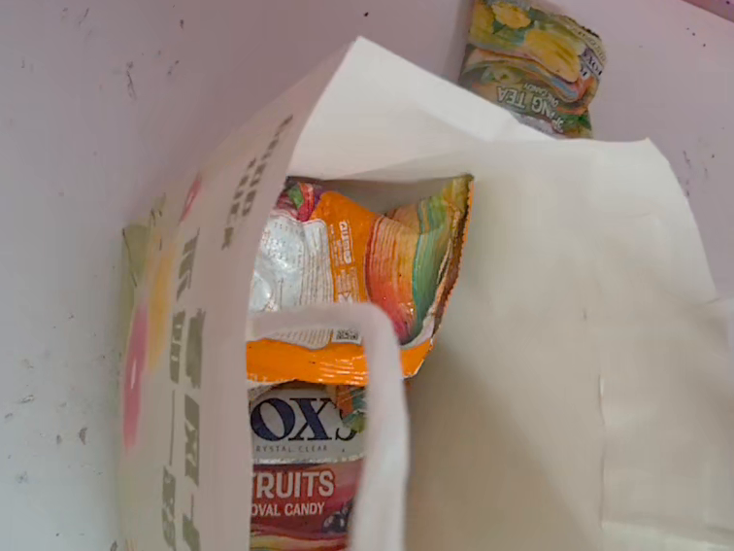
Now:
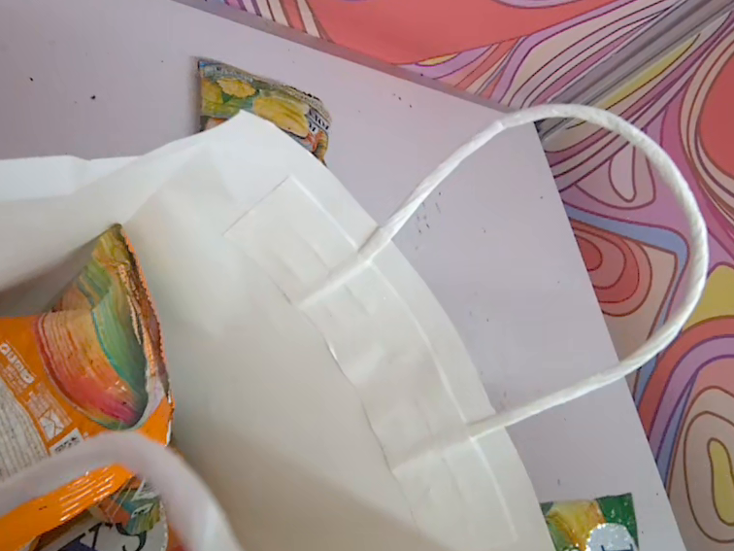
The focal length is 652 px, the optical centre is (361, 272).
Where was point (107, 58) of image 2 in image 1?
out of view
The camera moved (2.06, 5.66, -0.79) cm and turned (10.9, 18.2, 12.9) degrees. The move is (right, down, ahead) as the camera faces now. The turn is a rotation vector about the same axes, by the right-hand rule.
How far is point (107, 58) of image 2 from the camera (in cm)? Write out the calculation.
Match in image 1: out of view, so can't triangulate
Depth ≈ 51.2 cm
